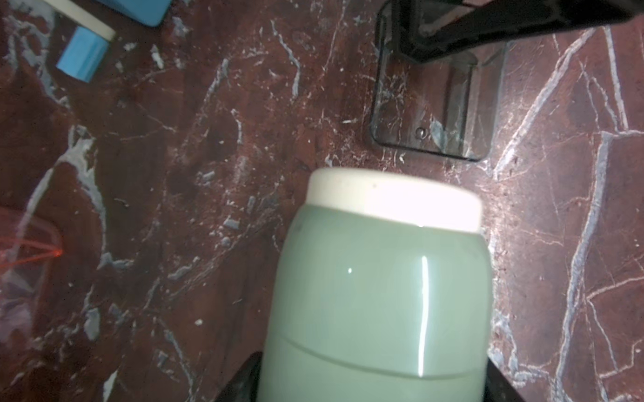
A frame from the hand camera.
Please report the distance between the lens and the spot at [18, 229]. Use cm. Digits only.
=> 16.5
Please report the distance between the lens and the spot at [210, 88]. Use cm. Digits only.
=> 15.6
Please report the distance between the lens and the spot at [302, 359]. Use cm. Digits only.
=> 6.7
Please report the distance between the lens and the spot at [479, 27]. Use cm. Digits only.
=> 9.3
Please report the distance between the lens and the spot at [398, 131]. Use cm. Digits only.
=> 14.6
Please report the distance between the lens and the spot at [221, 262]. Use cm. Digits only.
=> 15.5
